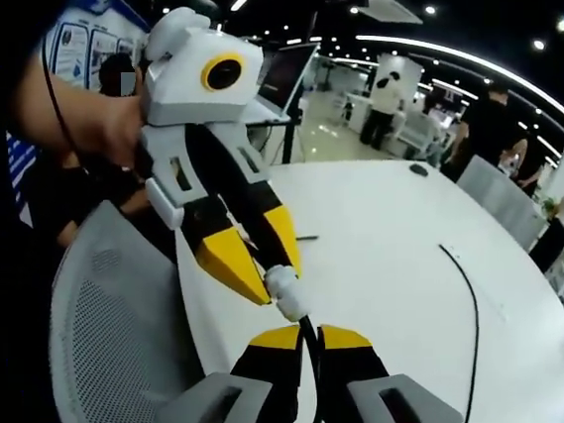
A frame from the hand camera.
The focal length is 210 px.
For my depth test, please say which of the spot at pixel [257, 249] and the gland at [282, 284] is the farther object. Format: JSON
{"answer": "spot at pixel [257, 249]"}
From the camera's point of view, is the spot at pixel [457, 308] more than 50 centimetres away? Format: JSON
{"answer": false}
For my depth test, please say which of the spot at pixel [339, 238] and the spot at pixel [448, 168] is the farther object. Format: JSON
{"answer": "spot at pixel [448, 168]"}
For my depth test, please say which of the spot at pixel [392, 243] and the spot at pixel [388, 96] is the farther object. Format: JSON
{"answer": "spot at pixel [388, 96]"}
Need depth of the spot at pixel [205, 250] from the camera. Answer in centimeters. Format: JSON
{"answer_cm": 9.9}
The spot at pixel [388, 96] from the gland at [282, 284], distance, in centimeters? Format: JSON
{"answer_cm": 368.7}
